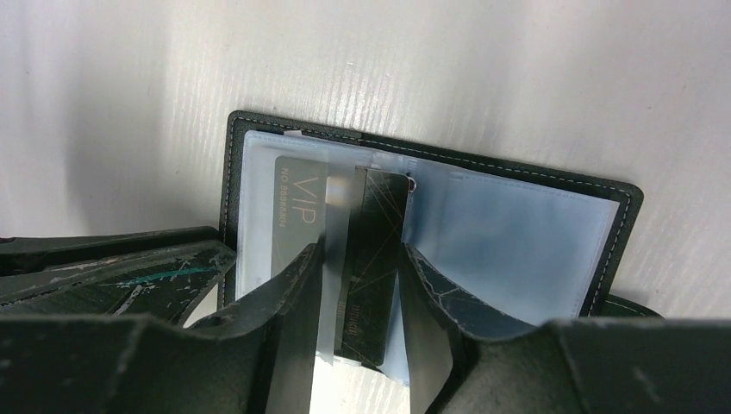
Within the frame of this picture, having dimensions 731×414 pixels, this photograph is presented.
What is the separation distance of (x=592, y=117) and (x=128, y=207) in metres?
0.208

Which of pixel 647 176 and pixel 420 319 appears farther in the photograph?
pixel 647 176

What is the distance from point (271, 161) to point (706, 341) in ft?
0.467

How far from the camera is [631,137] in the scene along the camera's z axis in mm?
125

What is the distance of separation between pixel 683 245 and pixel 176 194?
0.680 feet

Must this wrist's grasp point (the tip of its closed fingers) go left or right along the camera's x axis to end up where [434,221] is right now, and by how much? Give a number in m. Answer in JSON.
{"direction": "right", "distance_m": 0.028}

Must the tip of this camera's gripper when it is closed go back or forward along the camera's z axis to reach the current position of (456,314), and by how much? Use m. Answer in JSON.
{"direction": "back", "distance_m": 0.071}

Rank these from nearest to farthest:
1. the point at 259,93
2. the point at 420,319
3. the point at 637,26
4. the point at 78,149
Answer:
the point at 420,319
the point at 637,26
the point at 259,93
the point at 78,149

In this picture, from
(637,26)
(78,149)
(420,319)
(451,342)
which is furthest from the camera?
(78,149)

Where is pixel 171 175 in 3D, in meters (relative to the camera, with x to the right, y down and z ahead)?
(-0.091, -0.016, 0.175)

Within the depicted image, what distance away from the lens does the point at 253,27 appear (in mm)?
149

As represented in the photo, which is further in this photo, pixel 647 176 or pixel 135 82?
pixel 135 82

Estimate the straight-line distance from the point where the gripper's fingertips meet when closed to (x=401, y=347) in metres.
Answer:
0.044

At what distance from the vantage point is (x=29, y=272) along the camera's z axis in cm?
13.4

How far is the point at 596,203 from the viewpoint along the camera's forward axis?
0.424 feet

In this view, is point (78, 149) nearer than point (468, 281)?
No

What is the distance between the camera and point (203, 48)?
15.6 centimetres

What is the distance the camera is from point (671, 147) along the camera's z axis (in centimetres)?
12.2

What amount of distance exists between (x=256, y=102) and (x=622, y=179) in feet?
0.466

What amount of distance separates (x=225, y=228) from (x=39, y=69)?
123mm

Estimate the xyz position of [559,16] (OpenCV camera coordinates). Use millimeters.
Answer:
(65, -63, 122)

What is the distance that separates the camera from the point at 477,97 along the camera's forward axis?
0.134 meters

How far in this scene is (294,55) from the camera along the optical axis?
0.483ft

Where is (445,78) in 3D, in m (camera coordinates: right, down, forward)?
(0.030, -0.047, 0.135)

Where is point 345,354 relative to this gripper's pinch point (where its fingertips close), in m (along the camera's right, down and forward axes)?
(-0.006, 0.046, 0.010)

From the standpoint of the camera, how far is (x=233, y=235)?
16.7 centimetres

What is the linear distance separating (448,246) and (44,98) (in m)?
0.208
